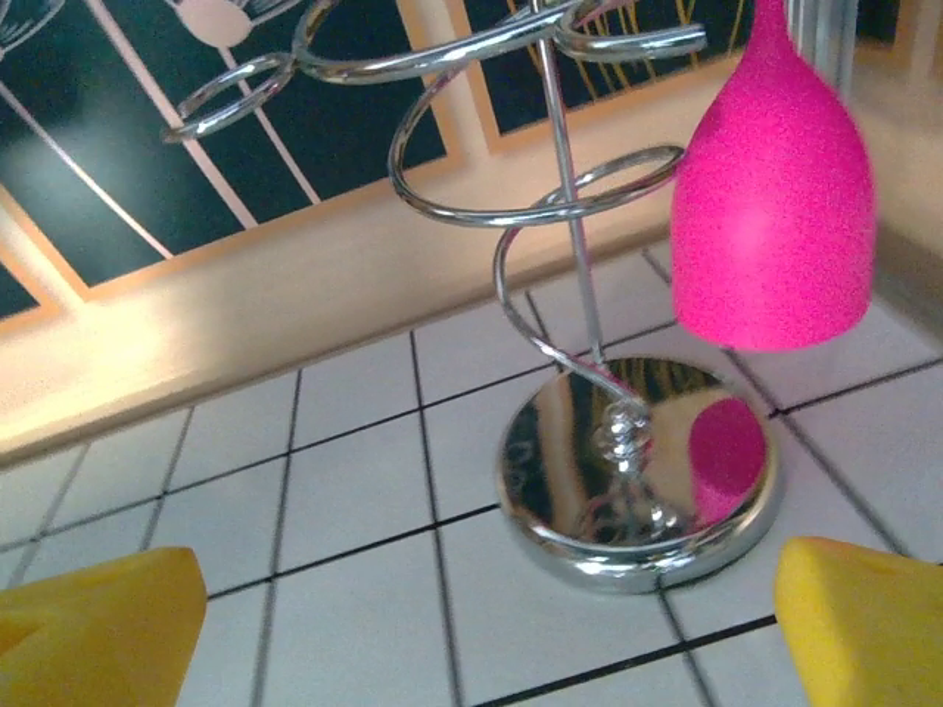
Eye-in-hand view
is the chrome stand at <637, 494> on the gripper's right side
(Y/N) Y.
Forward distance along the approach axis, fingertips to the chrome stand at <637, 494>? Around 6.2 inches.
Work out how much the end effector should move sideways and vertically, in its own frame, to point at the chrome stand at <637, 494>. Right by 3.1 inches, down by 4.4 inches.
